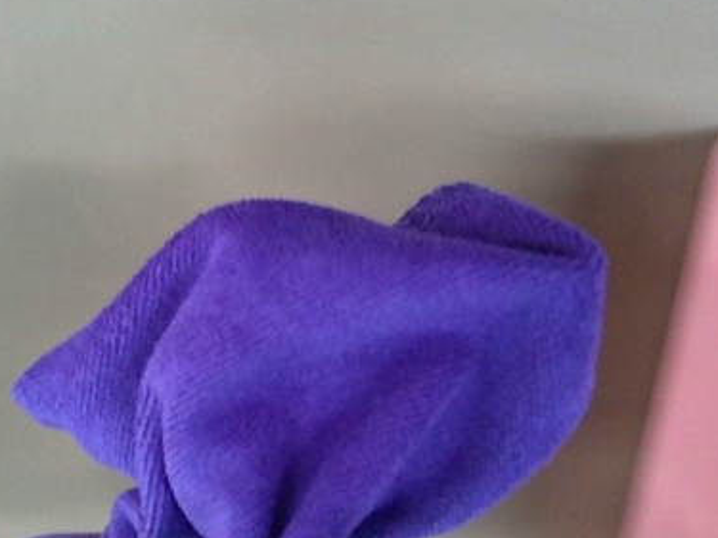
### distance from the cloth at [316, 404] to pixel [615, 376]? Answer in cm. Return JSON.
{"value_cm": 22.8}

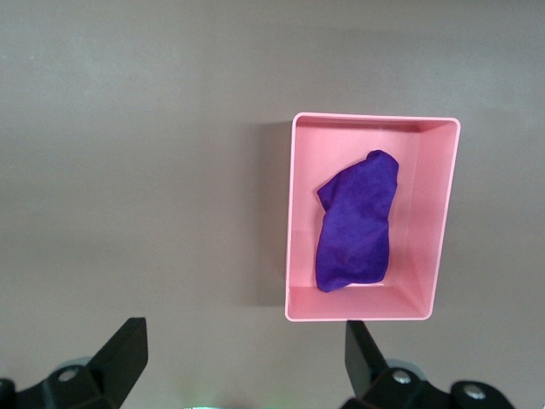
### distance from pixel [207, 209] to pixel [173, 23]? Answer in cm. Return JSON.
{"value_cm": 30.0}

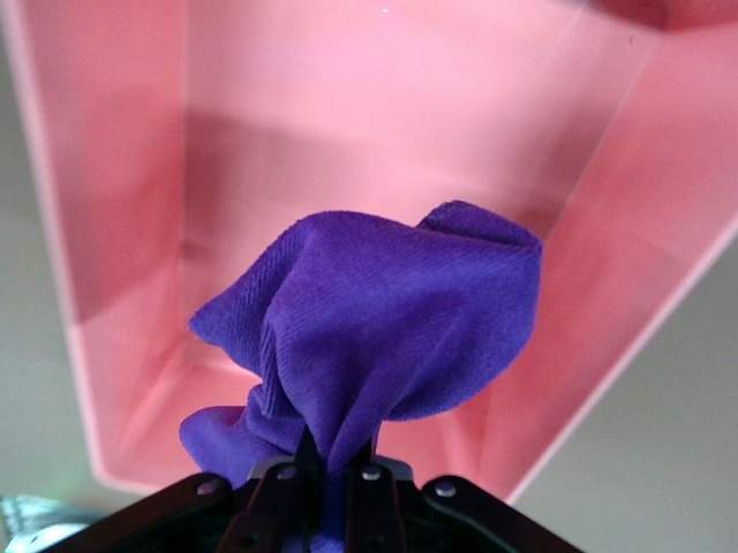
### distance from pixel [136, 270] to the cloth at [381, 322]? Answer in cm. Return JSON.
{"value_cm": 16.5}

